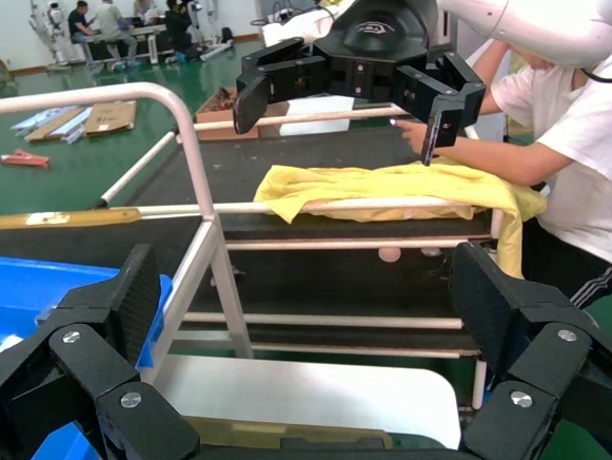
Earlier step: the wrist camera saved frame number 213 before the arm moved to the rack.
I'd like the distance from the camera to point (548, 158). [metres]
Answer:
1.06
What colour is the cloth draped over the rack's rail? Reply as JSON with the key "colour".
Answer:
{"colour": "yellow"}
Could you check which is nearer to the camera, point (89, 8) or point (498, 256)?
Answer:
point (498, 256)
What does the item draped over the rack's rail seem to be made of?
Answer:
Soft fabric
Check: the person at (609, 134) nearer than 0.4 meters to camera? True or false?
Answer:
False
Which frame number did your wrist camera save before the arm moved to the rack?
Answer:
Frame 213
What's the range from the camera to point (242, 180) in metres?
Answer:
1.45
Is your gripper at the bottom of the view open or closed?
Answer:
Your gripper is open, with its two fingers held wide apart.
